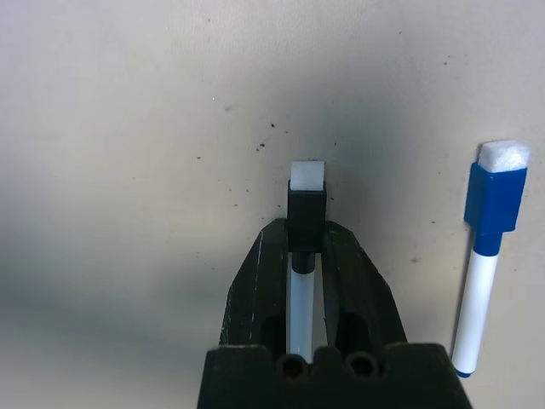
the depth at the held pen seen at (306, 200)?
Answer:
11.1 cm
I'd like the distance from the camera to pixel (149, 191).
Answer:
11.1 cm
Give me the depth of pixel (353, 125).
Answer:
10.1 cm
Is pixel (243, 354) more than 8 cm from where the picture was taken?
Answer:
no
